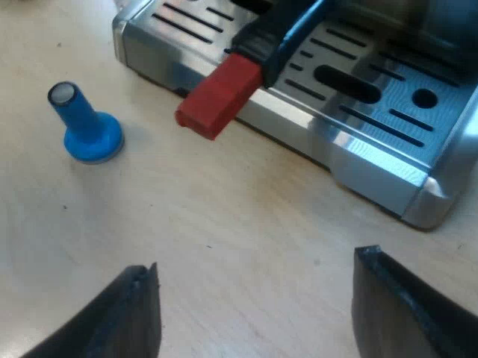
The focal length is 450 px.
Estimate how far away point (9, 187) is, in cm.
40.3
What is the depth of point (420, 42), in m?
0.368
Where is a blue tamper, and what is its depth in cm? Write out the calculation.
Position in the image: (84, 123)
Edge pixels: (48, 98), (115, 155)
Size in pixels = √((115 - 48)² + (155 - 98)²) = 88 px
Actual size ≈ 7.3 cm
Distance from the camera = focal length · actual size / size in pixels = 450 · 7.3 / 88 = 37.3 cm
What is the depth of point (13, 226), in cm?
38.5
